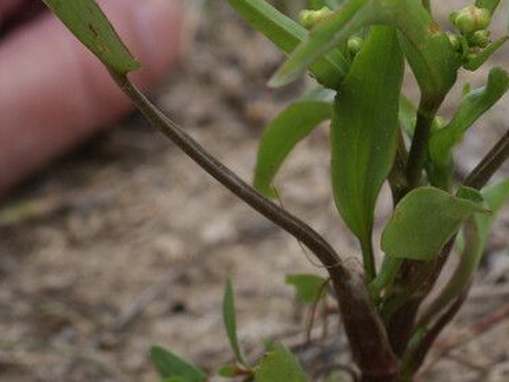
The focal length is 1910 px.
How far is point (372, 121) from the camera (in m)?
0.183
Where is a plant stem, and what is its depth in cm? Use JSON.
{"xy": [231, 179], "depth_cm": 17.9}
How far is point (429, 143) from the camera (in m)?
0.186
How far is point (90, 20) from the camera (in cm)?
17.0
